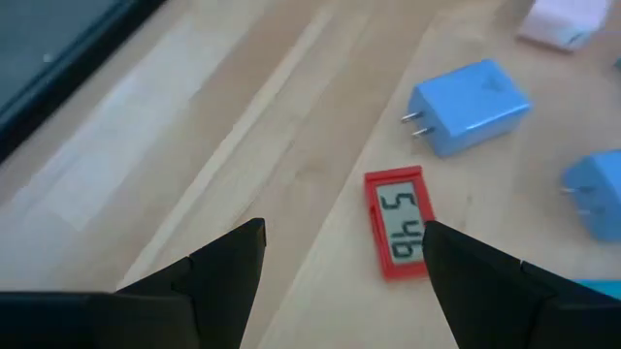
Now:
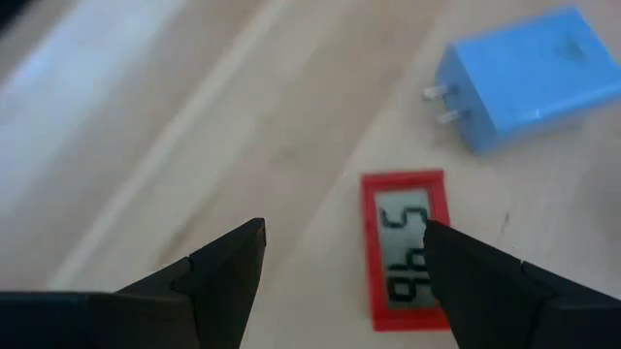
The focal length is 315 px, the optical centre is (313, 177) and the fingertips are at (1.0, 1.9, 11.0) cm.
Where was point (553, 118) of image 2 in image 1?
[490, 129]
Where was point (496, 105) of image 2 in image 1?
[450, 121]
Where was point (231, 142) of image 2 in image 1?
[264, 161]
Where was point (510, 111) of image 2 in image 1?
[462, 125]
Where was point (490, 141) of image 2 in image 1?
[451, 146]
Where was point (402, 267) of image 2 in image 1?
[400, 234]
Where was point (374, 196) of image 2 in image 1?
[375, 188]
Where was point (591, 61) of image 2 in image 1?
[507, 91]
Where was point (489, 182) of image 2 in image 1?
[454, 176]
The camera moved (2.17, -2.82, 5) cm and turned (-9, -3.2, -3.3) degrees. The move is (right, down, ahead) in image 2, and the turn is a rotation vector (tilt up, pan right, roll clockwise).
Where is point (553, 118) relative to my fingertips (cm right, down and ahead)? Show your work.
Same point in image 1: (490, 129)
Lens distortion: small
Without the rotation = (490, 129) rotated by (9, 3.2, 3.3) degrees = (525, 86)
Parallax in y = 86 - 118 = -32 px
Pixels from centre = 86 - 177 = -91 px
Depth = (focal length * move down - pixels from centre * move ahead) / parallax = (315 * (-2.82) - (-91) * 5) / (-32) = (-888.3 - (-455)) / (-32) = -433.3 / (-32) = 13.5 cm
Right of the camera = (x - centre x) * depth / focal length = (553 - 313) * 13.5 / 315 = 10.3 cm
Down from the camera = (y - centre y) * depth / focal length = (118 - 177) * 13.5 / 315 = -2.5 cm
Offset = (right, down, depth) - fingertips = (10.3, -2.5, 13.5) - (1.0, 1.9, 11.0) = (9.3, -4.4, 2.5) cm
Between the fingers? no
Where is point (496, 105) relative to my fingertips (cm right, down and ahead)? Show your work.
Same point in image 1: (450, 121)
Lens distortion: small
Without the rotation = (450, 121) rotated by (9, 3.2, 3.3) degrees = (482, 75)
Parallax in y = 75 - 105 = -30 px
Pixels from centre = 75 - 177 = -102 px
Depth = (focal length * move down - pixels from centre * move ahead) / parallax = (315 * (-2.82) - (-102) * 5) / (-30) = (-888.3 - (-510)) / (-30) = -378.3 / (-30) = 12.6 cm
Right of the camera = (x - centre x) * depth / focal length = (496 - 313) * 12.6 / 315 = 7.3 cm
Down from the camera = (y - centre y) * depth / focal length = (105 - 177) * 12.6 / 315 = -2.9 cm
Offset = (right, down, depth) - fingertips = (7.3, -2.9, 12.6) - (1.0, 1.9, 11.0) = (6.3, -4.8, 1.6) cm
Between the fingers? no
